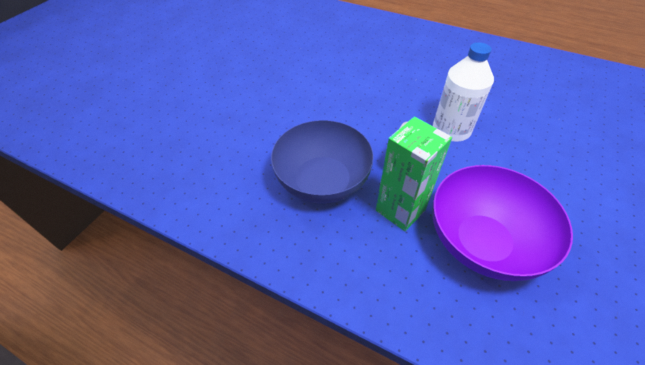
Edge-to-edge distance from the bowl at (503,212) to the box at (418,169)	0.5 cm
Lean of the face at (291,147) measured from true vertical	32°
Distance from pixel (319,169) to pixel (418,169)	20.9 cm
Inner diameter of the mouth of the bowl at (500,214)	16.5 cm
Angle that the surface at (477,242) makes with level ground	0°
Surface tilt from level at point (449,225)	32°
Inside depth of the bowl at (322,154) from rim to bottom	5.3 cm
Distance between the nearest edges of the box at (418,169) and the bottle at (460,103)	15.1 cm
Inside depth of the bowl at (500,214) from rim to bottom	5.8 cm
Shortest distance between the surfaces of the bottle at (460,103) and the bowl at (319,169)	15.0 cm
